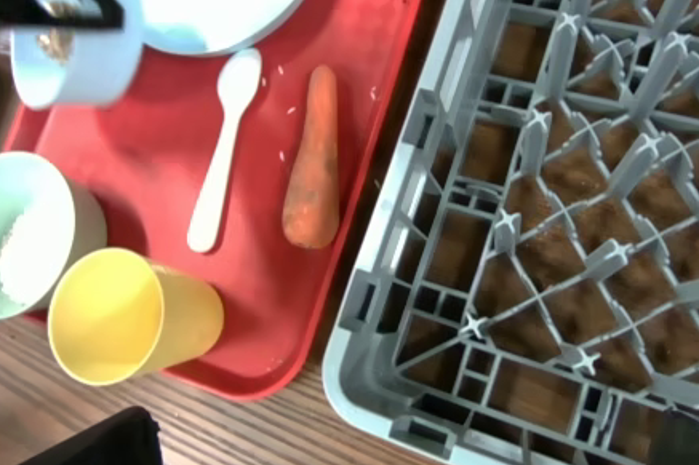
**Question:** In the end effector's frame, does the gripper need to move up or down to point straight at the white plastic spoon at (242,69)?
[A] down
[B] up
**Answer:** B

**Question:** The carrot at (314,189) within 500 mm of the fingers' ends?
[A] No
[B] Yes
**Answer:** B

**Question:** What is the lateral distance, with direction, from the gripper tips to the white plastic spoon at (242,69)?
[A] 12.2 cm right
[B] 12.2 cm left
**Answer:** B

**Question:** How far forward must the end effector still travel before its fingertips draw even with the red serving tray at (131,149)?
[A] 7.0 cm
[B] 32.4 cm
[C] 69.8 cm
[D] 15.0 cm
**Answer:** B

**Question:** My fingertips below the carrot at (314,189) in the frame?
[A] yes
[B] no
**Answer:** A

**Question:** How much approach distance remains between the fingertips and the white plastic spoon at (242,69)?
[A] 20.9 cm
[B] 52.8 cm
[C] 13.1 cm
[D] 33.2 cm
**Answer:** D

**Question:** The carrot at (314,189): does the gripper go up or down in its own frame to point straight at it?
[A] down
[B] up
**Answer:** A

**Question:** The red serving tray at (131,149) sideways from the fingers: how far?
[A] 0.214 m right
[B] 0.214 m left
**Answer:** B

